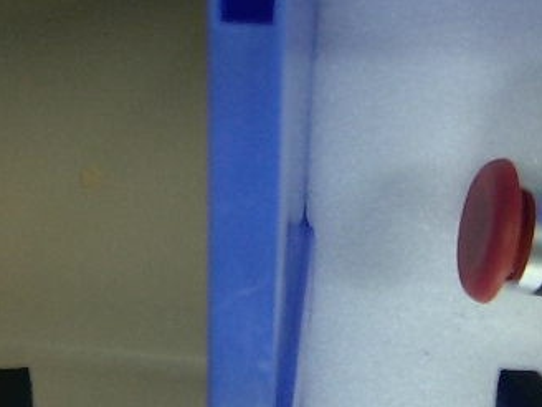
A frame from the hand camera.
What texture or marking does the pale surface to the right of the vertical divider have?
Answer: Fine, speckled grain
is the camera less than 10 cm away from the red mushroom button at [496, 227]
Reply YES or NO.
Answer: NO
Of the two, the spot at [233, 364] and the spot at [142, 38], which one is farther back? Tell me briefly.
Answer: The spot at [142, 38].
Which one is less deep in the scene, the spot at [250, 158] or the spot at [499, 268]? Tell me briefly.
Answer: Pretty sure it's the spot at [250, 158].
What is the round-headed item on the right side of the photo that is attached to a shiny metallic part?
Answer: It appears to be a red mushroom-shaped knob or button.
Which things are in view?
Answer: A red mushroom-shaped knob, a blue divider, a whitish surface, a beige surface and dark gripper tips
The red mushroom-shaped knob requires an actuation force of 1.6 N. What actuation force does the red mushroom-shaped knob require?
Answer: The red mushroom-shaped knob requires an actuation force of 1.6 N.
